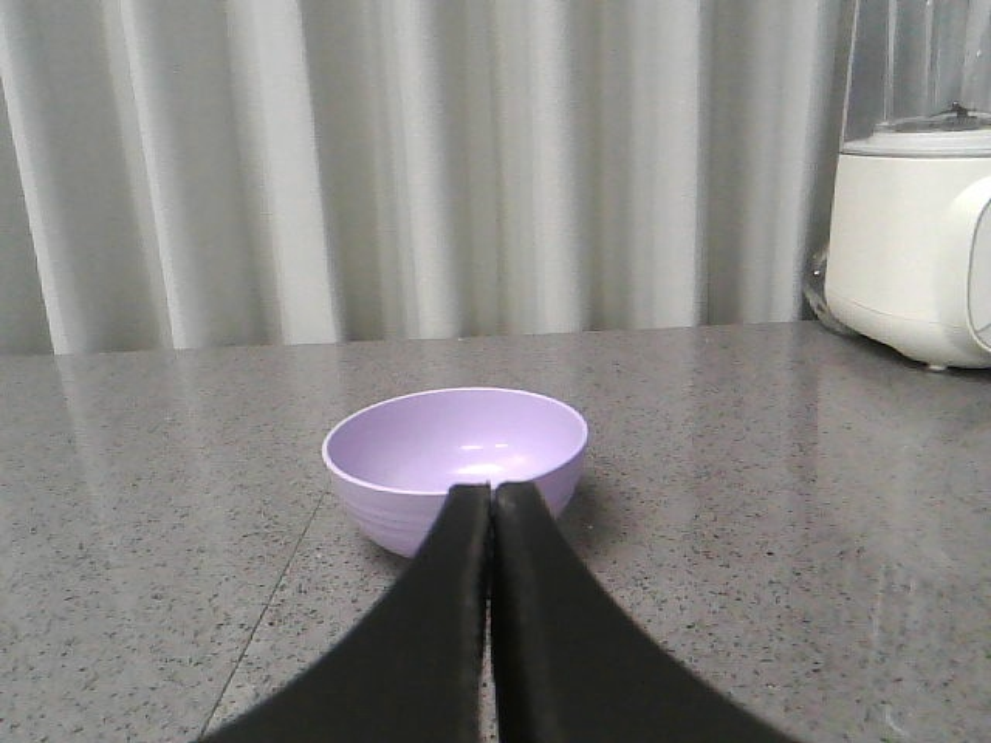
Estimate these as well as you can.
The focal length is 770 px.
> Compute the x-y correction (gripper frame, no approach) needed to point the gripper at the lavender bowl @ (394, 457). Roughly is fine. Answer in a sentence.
Move 5cm to the left and 14cm down.
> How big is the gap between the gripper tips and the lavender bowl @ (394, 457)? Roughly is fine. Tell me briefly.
Around 31cm, I'd say.
